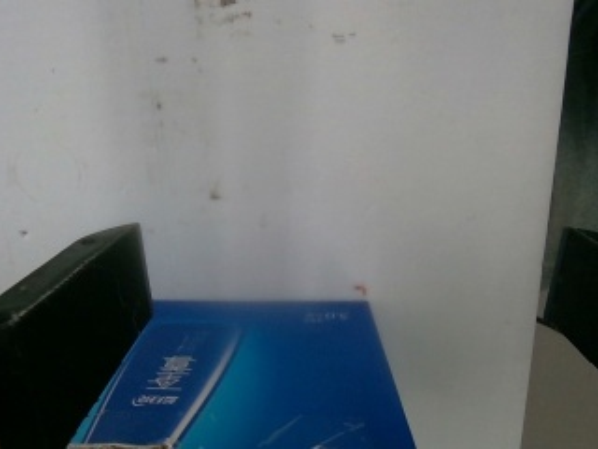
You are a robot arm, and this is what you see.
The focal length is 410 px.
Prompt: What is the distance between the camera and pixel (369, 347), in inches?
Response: Estimated at 10.1 inches.

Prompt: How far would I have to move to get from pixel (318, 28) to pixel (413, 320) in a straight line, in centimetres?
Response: roughly 23.4 centimetres

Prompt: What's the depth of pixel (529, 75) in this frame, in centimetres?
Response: Approximately 28.4 centimetres.

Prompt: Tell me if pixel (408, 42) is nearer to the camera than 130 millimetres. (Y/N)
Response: N

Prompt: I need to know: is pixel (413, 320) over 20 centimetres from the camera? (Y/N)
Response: Y

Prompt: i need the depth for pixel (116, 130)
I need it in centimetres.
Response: 30.1 centimetres or so.

